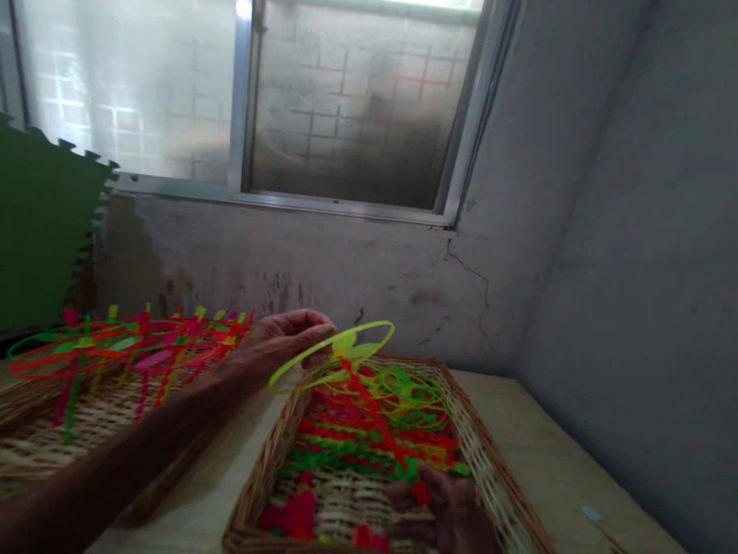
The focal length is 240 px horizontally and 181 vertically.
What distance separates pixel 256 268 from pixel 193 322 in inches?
9.86

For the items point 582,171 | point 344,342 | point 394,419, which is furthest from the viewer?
point 582,171

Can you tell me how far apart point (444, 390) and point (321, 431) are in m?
0.272

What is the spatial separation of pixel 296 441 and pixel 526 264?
736 millimetres

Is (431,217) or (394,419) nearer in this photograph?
(394,419)

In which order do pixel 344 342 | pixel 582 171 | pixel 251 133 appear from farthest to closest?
pixel 251 133, pixel 582 171, pixel 344 342

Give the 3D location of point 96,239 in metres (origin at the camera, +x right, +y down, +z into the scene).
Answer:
(-0.776, -0.142, 0.671)

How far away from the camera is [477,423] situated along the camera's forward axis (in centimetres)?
39.8

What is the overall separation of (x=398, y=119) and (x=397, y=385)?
37.22 inches

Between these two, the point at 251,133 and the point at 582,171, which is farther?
the point at 251,133

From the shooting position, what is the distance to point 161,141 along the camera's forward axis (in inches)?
26.92

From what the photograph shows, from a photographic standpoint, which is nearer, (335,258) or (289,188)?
(335,258)

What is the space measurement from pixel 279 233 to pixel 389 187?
0.394m

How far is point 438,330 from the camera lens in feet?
2.410

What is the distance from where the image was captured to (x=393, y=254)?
67.7 centimetres

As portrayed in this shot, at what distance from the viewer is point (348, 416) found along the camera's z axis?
435 mm

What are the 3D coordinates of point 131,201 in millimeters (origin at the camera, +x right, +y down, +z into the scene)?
(-640, -269, 635)

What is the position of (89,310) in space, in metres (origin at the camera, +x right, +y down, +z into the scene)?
(-0.910, 0.145, 0.766)

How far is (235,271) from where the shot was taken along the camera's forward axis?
697 mm

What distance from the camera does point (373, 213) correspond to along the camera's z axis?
0.682 m

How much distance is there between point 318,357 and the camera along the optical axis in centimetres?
22.9

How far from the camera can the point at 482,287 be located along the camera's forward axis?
2.318 ft

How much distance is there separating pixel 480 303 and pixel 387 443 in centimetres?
51.5
